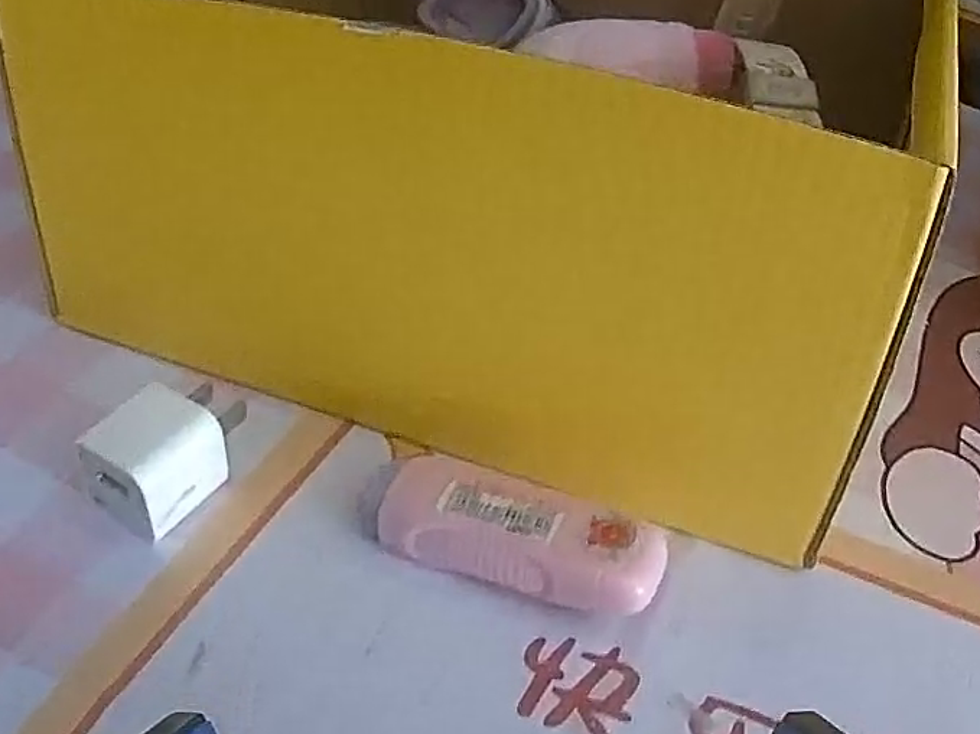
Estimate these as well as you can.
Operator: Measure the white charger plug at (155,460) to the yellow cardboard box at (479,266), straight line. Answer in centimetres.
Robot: 9 centimetres.
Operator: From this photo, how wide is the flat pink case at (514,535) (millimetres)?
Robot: 26 millimetres.
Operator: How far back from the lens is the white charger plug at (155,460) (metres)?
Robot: 0.25 metres.
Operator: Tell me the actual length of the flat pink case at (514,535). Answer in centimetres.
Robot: 7 centimetres.
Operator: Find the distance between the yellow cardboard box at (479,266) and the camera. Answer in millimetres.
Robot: 241 millimetres.
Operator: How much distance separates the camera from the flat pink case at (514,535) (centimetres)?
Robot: 25 centimetres.
